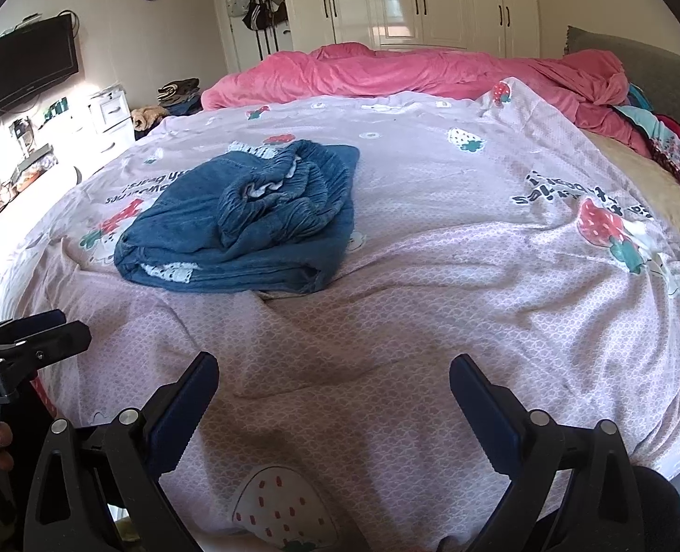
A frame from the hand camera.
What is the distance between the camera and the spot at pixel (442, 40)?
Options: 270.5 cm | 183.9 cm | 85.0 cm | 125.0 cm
183.9 cm
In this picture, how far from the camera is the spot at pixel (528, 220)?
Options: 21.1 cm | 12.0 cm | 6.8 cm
21.1 cm
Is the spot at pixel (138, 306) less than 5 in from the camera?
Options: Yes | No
No
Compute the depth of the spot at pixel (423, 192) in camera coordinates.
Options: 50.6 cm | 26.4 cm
26.4 cm
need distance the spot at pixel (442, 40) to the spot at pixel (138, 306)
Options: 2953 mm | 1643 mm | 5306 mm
2953 mm
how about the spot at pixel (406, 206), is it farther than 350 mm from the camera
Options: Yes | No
No
